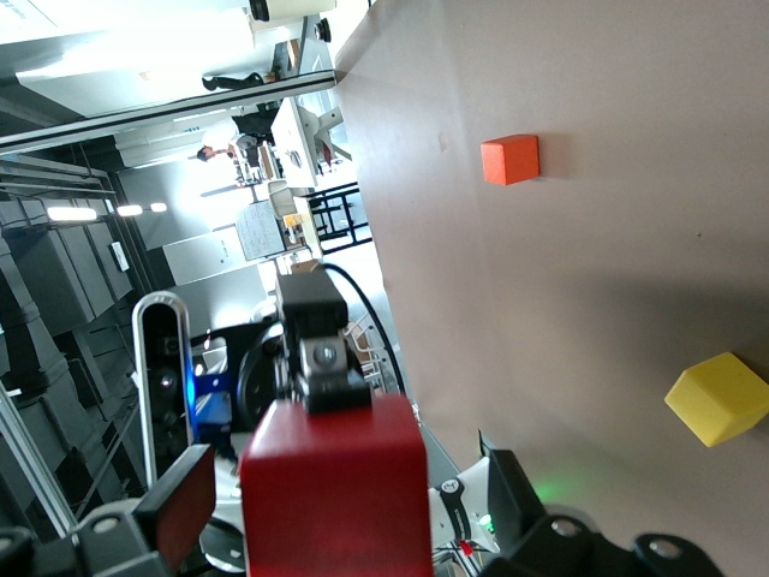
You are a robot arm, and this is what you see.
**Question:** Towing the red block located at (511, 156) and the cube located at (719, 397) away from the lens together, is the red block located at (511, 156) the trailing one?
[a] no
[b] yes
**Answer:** a

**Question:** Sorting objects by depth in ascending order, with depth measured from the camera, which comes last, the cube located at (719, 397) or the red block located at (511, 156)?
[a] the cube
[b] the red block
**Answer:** b

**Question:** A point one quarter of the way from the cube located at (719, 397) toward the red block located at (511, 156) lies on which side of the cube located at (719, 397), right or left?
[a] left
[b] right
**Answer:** a

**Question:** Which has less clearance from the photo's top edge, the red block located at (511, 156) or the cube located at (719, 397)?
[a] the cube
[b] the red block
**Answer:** b

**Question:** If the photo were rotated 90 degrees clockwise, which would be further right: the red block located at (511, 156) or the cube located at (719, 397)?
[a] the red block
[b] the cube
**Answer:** a

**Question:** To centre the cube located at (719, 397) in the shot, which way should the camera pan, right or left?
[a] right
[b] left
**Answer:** a

